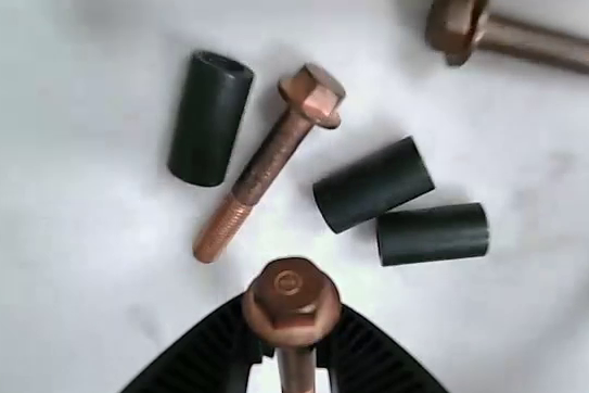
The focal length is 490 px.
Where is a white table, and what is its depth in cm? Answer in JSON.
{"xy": [63, 300], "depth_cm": 19.5}
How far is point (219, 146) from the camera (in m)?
0.140
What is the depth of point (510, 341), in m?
0.196
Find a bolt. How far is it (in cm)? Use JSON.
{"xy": [289, 306], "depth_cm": 10.9}
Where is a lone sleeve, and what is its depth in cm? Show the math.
Location: (209, 116)
Endpoints: (177, 110), (238, 129)
Span in pixels = sqrt((238 - 177)**2 + (129 - 110)**2) = 64 px
Actual span ~ 1.7 cm
Distance from the camera = focal length * actual span / span in pixels = 490 * 1.7 / 64 = 13.0 cm
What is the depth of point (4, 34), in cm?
15.0
